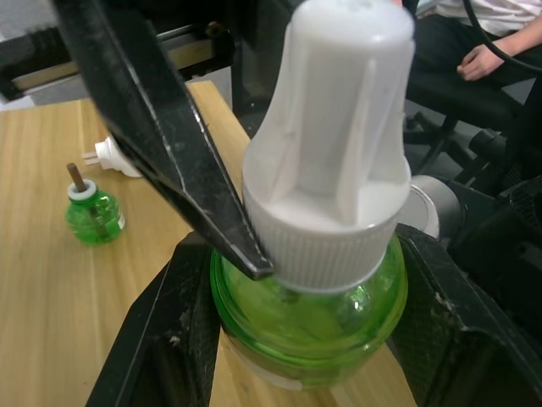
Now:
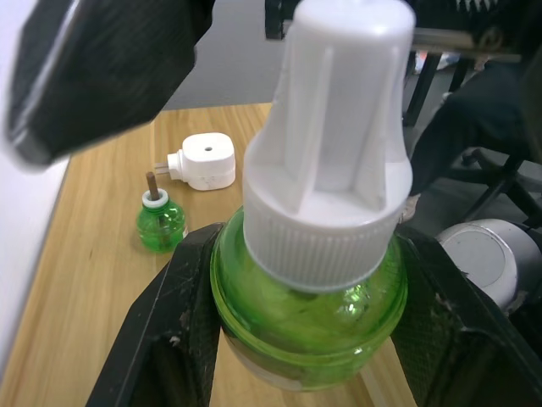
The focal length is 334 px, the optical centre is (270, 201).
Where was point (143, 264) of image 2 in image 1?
[79, 259]
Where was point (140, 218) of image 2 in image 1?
[69, 212]
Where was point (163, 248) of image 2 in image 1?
[99, 240]
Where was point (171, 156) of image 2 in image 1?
[99, 145]
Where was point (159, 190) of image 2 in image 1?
[85, 181]
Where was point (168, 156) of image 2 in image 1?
[96, 145]
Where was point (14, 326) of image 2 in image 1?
out of view
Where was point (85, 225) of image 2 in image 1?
[12, 225]
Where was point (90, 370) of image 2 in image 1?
[29, 371]
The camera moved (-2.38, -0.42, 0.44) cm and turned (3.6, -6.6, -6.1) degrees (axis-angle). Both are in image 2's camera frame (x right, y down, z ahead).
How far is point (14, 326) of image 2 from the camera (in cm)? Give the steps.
Match in image 1: out of view, so can't triangulate
Depth ≈ 24.2 cm
